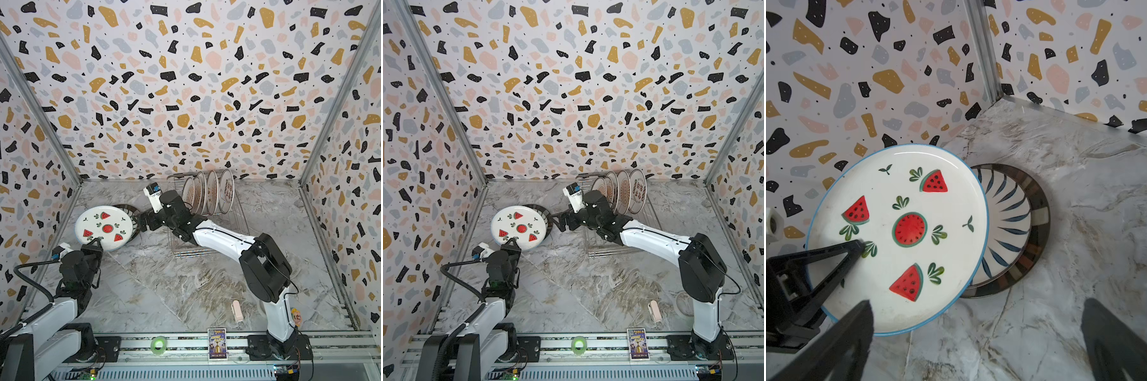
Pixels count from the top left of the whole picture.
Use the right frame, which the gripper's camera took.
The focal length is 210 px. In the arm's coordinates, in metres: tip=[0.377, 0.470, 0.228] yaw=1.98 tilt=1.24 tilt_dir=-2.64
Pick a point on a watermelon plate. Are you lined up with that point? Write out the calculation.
Watermelon plate: at (909, 228)
Going straight down, the gripper lands at: (1029, 369)
Error right in the image ≈ -0.111 m
Error up in the image ≈ 0.116 m
Image right, in the arm's axes = (cos(yaw), sin(yaw)) = (cos(1.98), sin(1.98)) = (-0.398, 0.917)
Image up, in the arm's axes = (-sin(yaw), cos(yaw)) = (-0.917, -0.398)
Move = error right · image right + error up · image up = -0.111 · (-0.398, 0.917) + 0.116 · (-0.917, -0.398) = (-0.062, -0.148) m
Target = tip + move = (0.377, 0.470) + (-0.062, -0.148) = (0.315, 0.322) m
Distance to move = √((-0.062)² + (-0.148)²) = 0.160 m
Lined up (within 0.02 m)? 0.160 ≥ 0.02, so no
